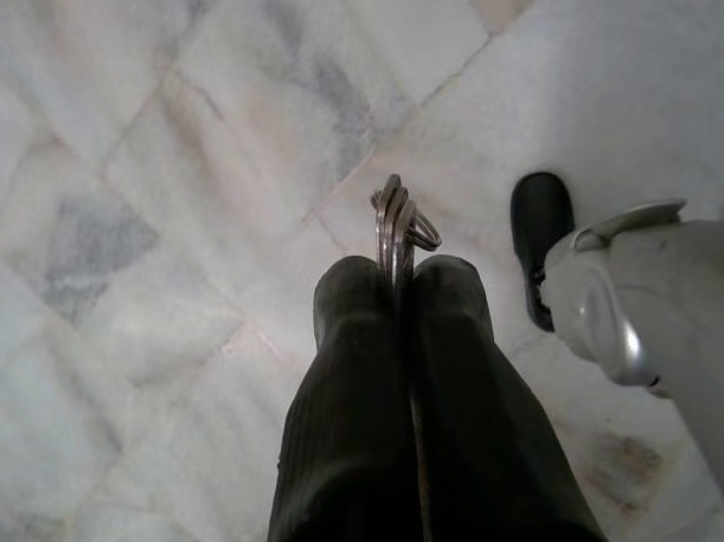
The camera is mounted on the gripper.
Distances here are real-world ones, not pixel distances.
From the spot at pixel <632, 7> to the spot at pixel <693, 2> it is 2.4 inches.
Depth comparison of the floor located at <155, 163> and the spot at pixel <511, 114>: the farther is the floor located at <155, 163>.
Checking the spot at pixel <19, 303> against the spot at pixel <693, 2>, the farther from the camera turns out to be the spot at pixel <19, 303>.
